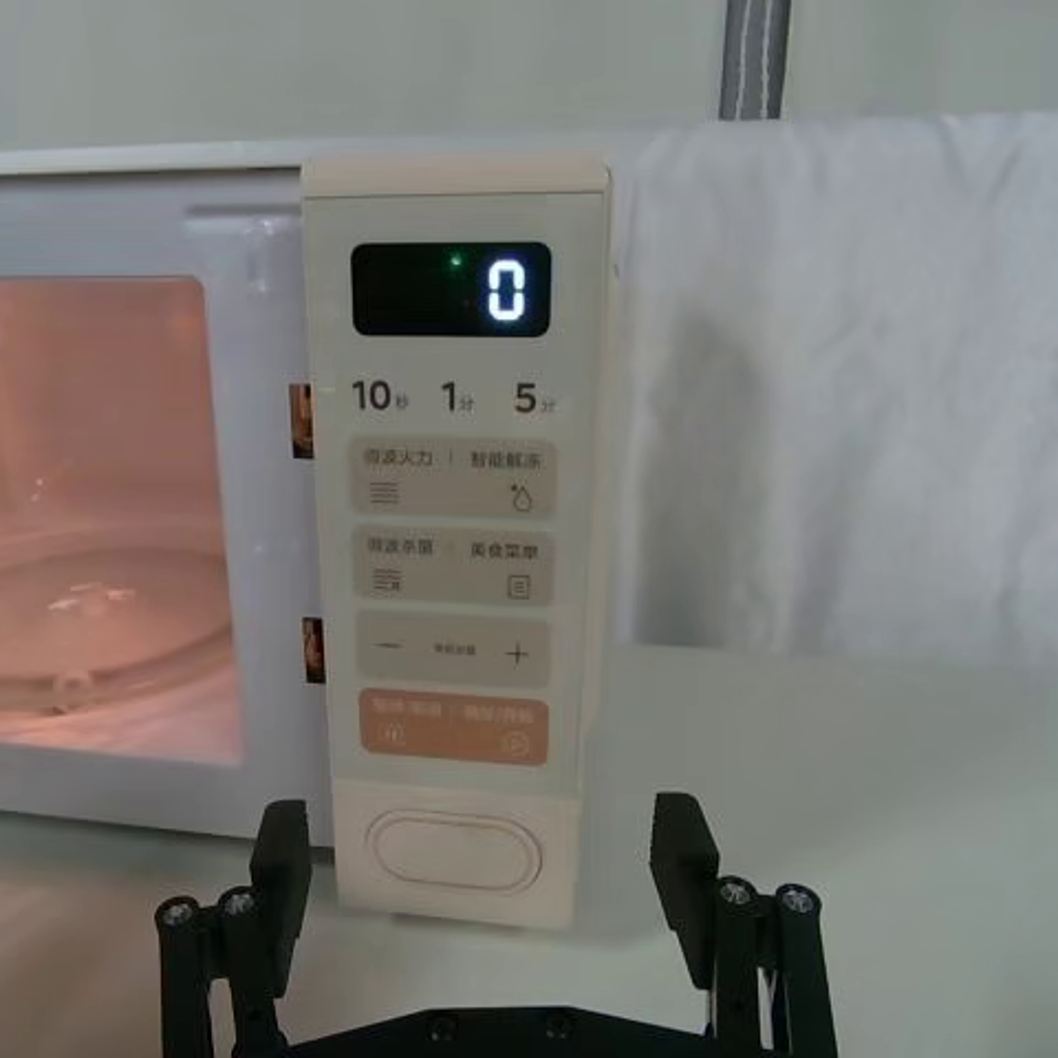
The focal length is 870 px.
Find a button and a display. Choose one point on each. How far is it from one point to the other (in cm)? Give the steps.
Button: at (452, 847), depth: about 28.3 cm
Display: at (452, 292), depth: about 22.7 cm
Offset in the image plane: about 16.5 cm
Depth offset = 28.3 - 22.7 = 5.6 cm
Total distance = sqrt(offset in the image plane^2 + depth offset^2) = sqrt(16.5^2 + 5.6^2) = 17.4 cm
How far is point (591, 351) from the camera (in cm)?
22.7
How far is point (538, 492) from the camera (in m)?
0.240
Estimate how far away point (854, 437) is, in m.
0.538
